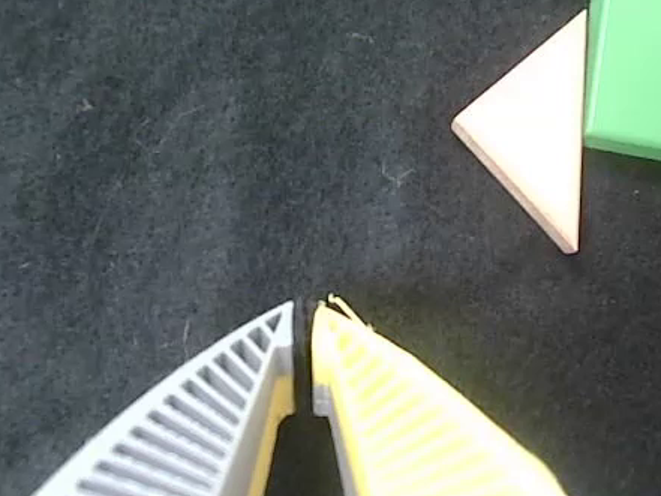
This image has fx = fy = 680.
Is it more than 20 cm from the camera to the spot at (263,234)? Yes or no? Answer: no
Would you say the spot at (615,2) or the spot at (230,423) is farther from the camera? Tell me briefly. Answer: The spot at (615,2) is further.
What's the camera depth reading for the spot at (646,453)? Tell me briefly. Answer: Around 13.7 cm.
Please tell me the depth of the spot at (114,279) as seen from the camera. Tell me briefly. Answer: Approximately 13.8 cm.
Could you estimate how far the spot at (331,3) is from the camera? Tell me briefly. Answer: It's about 14.0 cm away.
